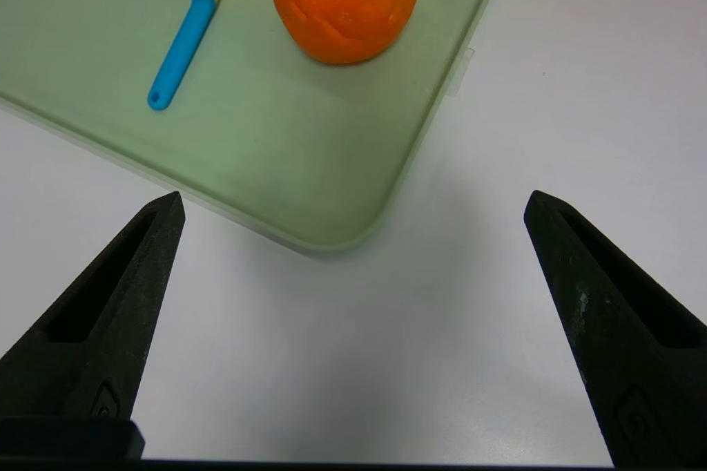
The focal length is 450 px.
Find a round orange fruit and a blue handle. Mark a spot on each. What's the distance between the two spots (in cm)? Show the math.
Round orange fruit: at (343, 15), depth: about 20.1 cm
Blue handle: at (179, 50), depth: about 27.0 cm
Difference in the image plane: about 9.6 cm
Depth difference = 27.0 - 20.1 = 6.9 cm
Straight-line distance = sqrt(difference in the image plane^2 + depth difference^2) = sqrt(9.6^2 + 6.9^2) = 11.8 cm
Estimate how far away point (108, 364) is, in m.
0.076
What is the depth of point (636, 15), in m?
0.234
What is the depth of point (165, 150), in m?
0.267
